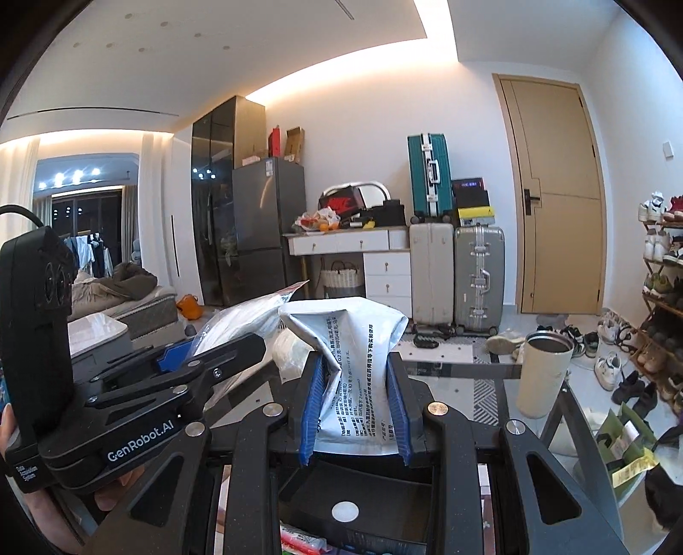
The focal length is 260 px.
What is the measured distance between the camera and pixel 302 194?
231.5cm

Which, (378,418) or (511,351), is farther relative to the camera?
(511,351)

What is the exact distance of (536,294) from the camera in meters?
1.82

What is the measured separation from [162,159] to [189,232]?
4.030ft

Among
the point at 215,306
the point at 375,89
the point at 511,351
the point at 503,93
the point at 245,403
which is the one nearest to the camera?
the point at 245,403

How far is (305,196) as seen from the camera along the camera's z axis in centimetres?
235.8

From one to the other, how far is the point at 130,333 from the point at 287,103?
2.59 meters

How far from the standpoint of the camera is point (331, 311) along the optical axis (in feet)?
0.39

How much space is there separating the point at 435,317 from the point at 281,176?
5.365 feet

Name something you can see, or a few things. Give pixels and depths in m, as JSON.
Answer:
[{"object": "cream cylindrical cup", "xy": [542, 376], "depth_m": 0.292}, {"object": "silver-grey printed pouch", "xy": [350, 363], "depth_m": 0.115}]

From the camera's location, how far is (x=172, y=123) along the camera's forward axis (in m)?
2.12

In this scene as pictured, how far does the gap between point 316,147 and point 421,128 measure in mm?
1004

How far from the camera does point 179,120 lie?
2.13 metres

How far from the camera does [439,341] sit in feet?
5.39

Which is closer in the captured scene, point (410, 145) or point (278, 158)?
point (410, 145)

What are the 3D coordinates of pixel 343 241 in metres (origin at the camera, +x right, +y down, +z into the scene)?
(-0.074, -0.390, 1.867)

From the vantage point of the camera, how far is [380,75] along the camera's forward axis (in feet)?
5.87

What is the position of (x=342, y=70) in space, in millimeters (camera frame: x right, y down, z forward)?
(-111, -2234, 1880)
